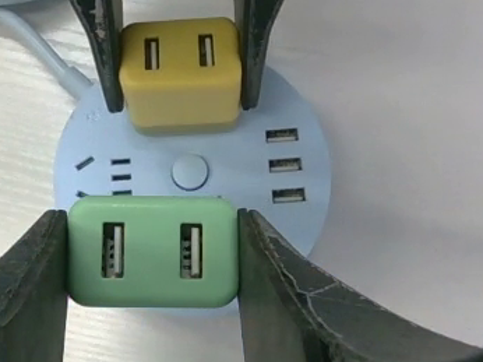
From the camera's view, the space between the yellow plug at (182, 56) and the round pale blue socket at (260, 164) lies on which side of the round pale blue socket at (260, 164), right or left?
left
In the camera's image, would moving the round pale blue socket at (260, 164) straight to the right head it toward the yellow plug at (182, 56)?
no
